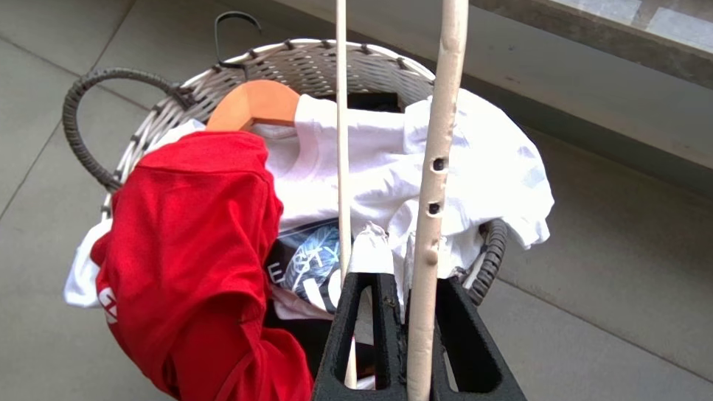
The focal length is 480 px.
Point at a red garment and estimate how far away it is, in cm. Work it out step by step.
Pixel: (179, 255)
Endpoints: (105, 308), (266, 281)
Span in pixels = sqrt((266 - 105)^2 + (308 - 281)^2) = 163 px
Actual span: about 12.2 cm
Depth = focal length * actual span / span in pixels = 480 * 12.2 / 163 = 35.9 cm
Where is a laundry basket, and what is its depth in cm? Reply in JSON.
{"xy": [293, 62], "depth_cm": 47.7}
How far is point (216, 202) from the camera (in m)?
0.359
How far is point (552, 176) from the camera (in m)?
0.723
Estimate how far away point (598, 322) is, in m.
0.672
